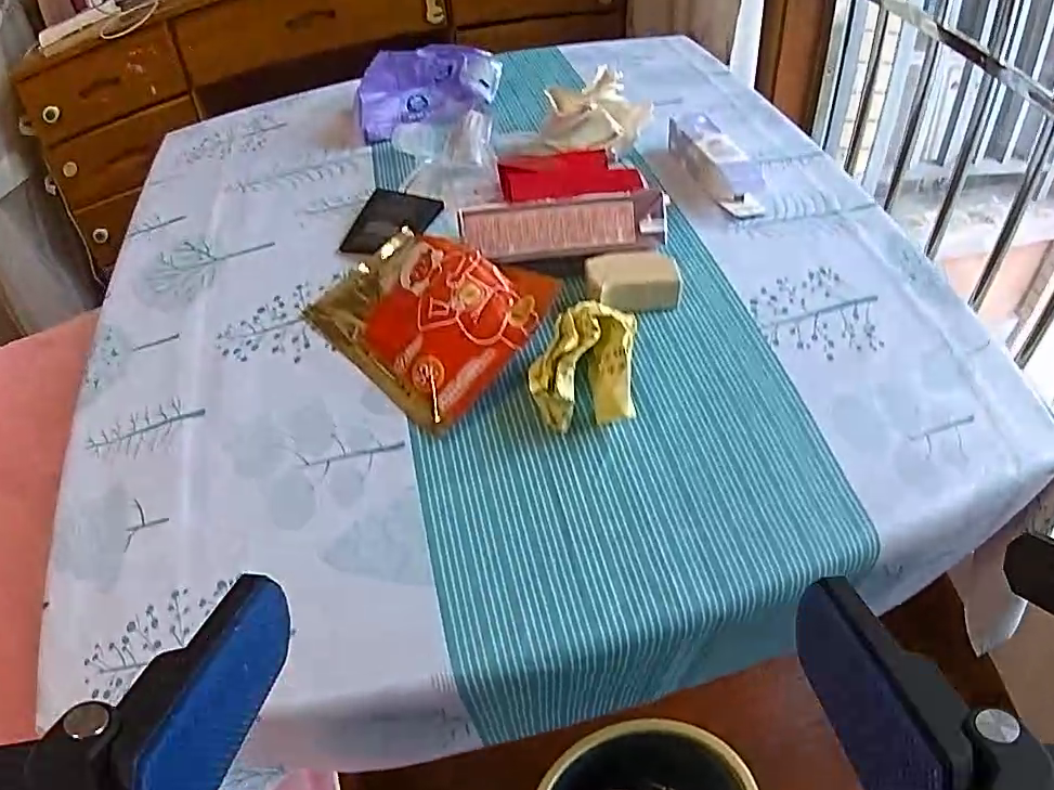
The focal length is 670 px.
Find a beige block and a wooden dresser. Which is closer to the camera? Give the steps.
Beige block: at (630, 282), depth: about 40.9 cm
Wooden dresser: at (320, 14), depth: about 97.7 cm
Depths: 40.9 < 97.7
Closer to the camera: beige block
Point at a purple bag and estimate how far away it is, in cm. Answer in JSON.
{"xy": [425, 88], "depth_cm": 60.1}
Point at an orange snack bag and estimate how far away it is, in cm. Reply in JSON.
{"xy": [433, 328], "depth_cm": 39.1}
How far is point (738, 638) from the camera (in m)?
0.338
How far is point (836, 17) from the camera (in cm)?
90.7
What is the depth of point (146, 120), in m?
1.007
